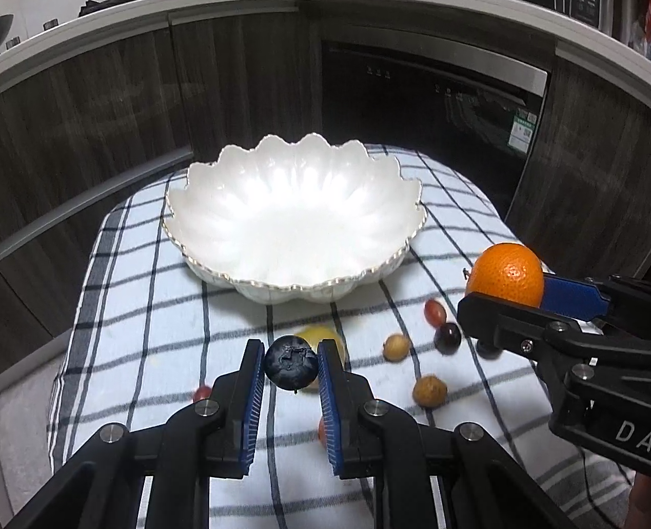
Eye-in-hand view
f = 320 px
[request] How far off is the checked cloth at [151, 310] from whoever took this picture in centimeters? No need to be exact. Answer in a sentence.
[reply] The camera is separated from the checked cloth at [151, 310] by 28 cm.
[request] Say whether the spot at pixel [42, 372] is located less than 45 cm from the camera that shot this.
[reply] No
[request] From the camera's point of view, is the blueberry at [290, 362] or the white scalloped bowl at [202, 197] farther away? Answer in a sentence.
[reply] Of the white scalloped bowl at [202, 197] and the blueberry at [290, 362], the more distant from the viewpoint is the white scalloped bowl.
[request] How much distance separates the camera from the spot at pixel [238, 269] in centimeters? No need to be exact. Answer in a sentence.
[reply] Relative to the camera, the spot at pixel [238, 269] sits at a depth of 32 cm.
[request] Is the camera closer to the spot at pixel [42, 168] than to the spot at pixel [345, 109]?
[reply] Yes
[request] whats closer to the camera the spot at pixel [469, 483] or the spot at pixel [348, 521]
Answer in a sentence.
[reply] In this photo, of the spot at pixel [469, 483] and the spot at pixel [348, 521], the one closer to the camera is the spot at pixel [469, 483].
